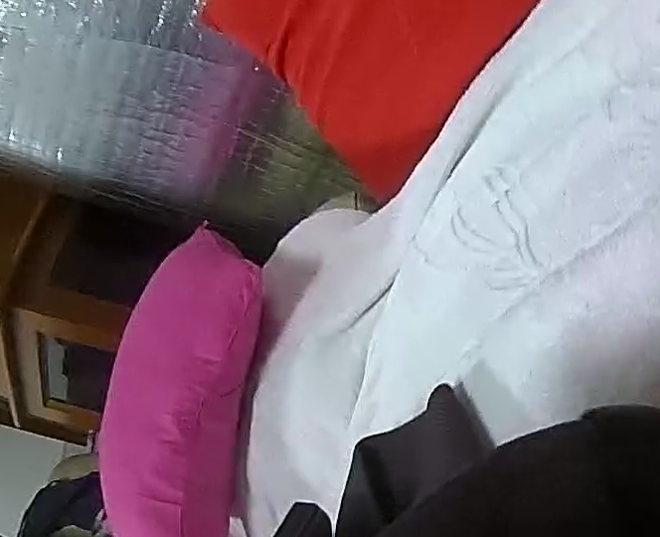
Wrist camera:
Tell me if point (x=641, y=366) is farther away than point (x=324, y=33). -> no
Estimate the distance from the camera to point (x=239, y=51). Tell me briefly. -> Around 81.2 cm.
Straight-line distance, point (x=324, y=33) to point (x=410, y=478)? Tell me briefly. -> Best guess: 45.6 cm.
How far is point (x=443, y=11) from me, looking through this camera? Tell me briefly. -> Maybe 49.4 cm.
From the camera's point of view, how much farther is point (x=325, y=343) than point (x=410, y=478)? Tell me briefly. -> 21.0 cm farther.
Does point (x=38, y=222) lie beyond 200 cm of the camera? -> no
how far is it point (x=325, y=343) to point (x=38, y=222)
Tell me briefly. -> 72.1 cm
